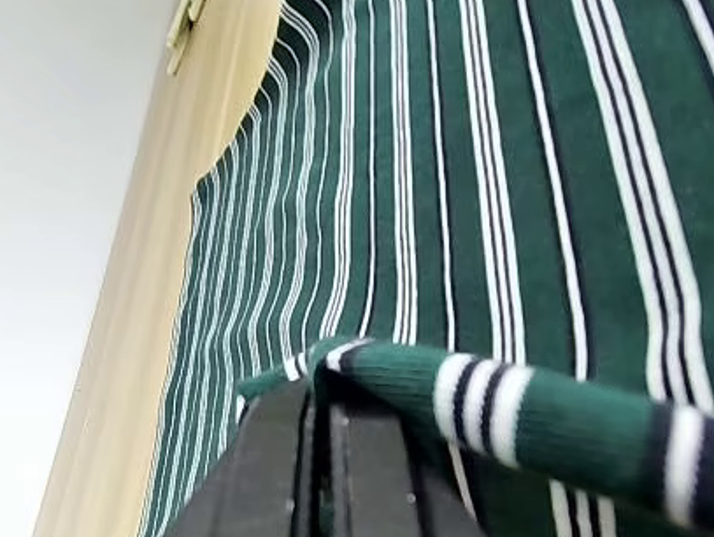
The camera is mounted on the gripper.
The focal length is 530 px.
**the camera and the surface at (300, 381) less than 100 mm apart? Reply YES or NO.**
YES

**the camera and the surface at (358, 415) less than 57 mm apart? Reply YES or NO.**
NO

**the camera and the surface at (265, 336) less than 300 mm apart? Reply YES or NO.**
YES

**the camera and the surface at (618, 490) less than 170 mm apart? Reply YES or NO.**
YES

**the camera and the surface at (206, 195) less than 600 mm apart? Reply YES or NO.**
YES

**the camera and the surface at (178, 350) less than 810 mm apart? Reply YES or NO.**
YES

**Give me the range from the camera to the surface at (428, 451). Roughly is fine.**
75 mm.

